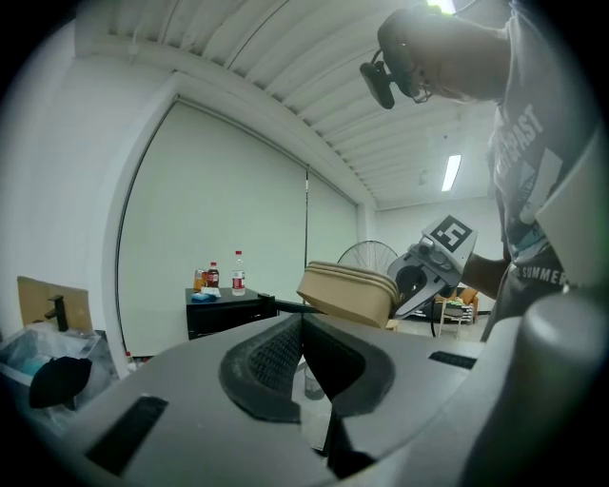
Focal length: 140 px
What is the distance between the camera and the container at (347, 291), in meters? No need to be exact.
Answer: 0.2
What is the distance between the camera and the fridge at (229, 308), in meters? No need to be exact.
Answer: 0.5
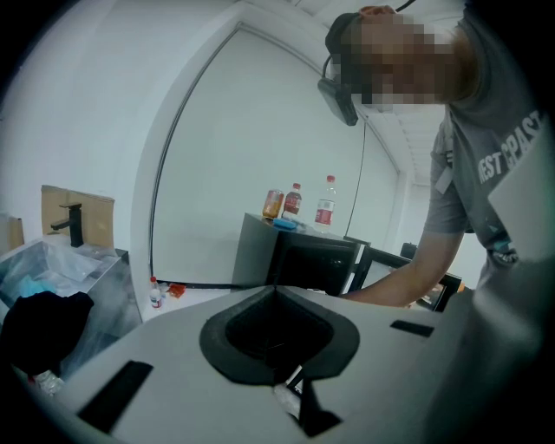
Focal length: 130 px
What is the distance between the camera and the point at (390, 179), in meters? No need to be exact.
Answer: 1.9
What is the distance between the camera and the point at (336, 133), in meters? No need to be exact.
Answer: 1.1
